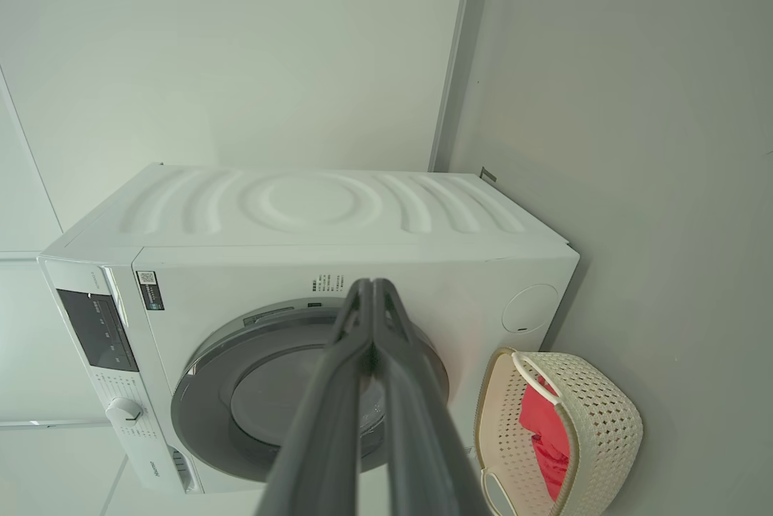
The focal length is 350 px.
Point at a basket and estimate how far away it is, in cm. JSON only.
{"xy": [600, 416], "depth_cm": 41.8}
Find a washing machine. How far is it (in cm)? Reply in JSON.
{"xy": [202, 271], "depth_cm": 47.4}
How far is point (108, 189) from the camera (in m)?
0.940
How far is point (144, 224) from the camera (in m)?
0.556
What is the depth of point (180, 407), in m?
0.548
